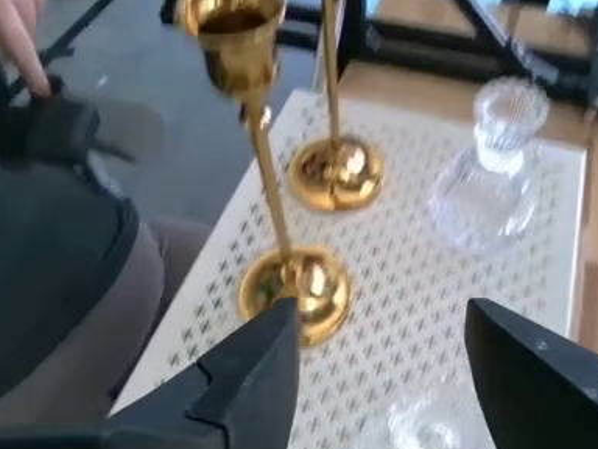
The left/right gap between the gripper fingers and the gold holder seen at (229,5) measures 1.8in left.
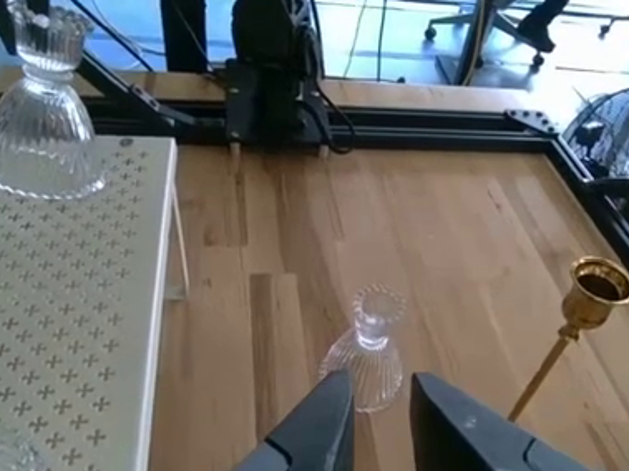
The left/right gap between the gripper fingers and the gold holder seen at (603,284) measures 5.0in right.
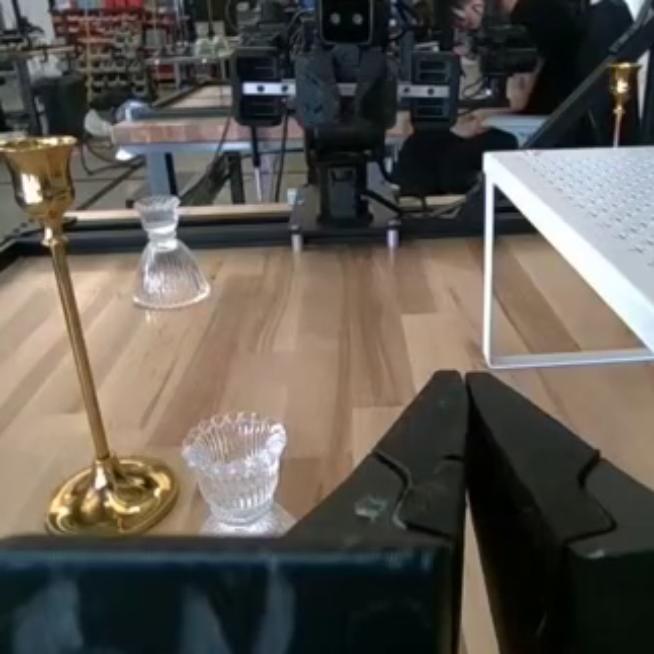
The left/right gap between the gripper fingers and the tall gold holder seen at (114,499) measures 6.4in left.
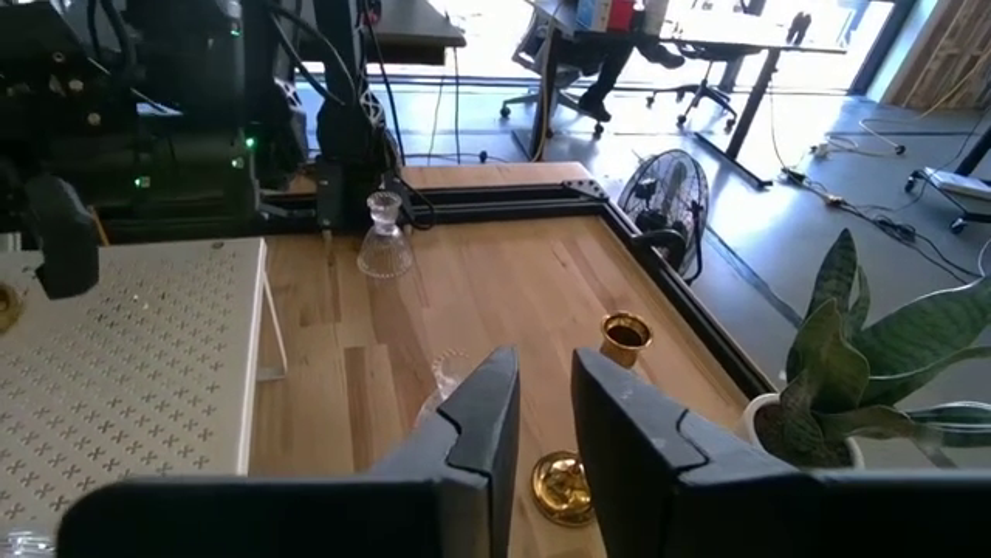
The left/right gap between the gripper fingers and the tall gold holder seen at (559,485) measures 1.4in right.
